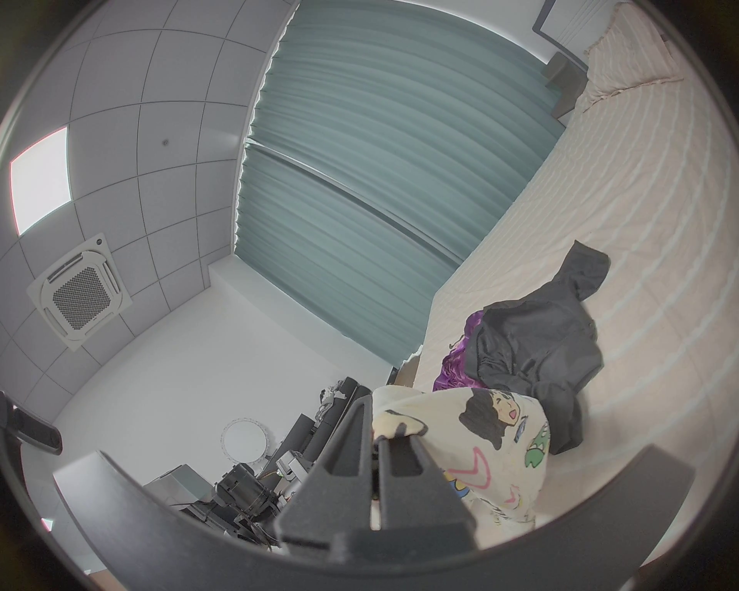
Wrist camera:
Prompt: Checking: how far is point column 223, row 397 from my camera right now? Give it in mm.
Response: It's about 1706mm away.

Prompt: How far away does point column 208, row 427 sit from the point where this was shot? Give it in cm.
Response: Somewhere near 142.6cm.

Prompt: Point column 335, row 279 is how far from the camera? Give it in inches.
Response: Point column 335, row 279 sits about 84.6in away.

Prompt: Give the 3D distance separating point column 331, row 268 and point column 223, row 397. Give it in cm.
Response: Around 186.0cm.

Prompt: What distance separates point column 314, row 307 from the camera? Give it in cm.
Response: It's 248.3cm away.

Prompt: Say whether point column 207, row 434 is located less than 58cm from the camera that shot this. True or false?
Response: False.

